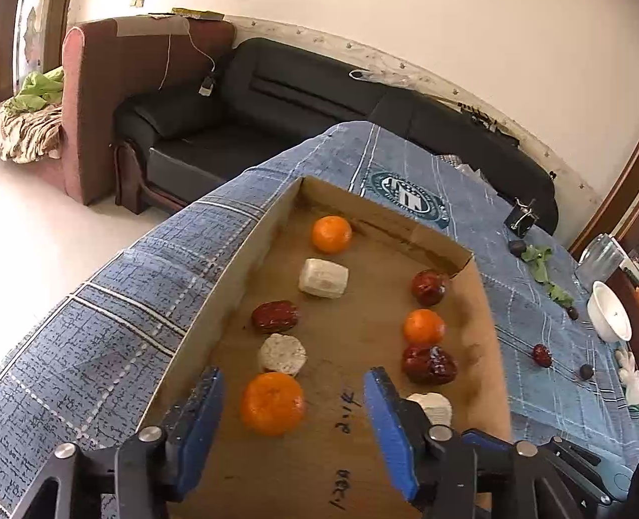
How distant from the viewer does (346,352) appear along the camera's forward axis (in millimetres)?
200

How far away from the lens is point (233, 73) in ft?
4.376

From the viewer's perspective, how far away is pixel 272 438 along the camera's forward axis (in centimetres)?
14.1

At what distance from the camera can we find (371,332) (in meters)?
0.221

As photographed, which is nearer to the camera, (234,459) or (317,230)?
(234,459)

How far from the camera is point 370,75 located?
1240 millimetres

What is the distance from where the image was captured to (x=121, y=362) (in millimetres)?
140

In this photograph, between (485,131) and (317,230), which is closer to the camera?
(317,230)

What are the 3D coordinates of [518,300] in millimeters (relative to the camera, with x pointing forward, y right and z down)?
(335, 259, 46)

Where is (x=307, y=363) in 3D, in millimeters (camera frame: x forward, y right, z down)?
(184, -7, 65)

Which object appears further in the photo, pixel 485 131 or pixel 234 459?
pixel 485 131

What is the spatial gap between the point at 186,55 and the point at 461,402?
166.3 centimetres

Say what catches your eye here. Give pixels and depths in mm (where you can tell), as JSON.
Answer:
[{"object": "red date", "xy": [542, 355], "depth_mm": 279}, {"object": "brown armchair", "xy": [123, 76], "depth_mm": 945}, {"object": "white bowl", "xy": [610, 312]}, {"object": "shallow cardboard tray", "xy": [218, 301], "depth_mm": 167}, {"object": "dark fruit", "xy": [586, 371]}, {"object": "black sofa", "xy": [298, 101], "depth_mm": 1335}]

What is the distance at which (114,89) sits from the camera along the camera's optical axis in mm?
947

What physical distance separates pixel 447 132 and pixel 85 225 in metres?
1.714

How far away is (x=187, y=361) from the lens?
13.4 cm

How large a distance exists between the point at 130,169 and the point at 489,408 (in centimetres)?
147.8

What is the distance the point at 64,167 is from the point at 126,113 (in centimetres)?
45.0
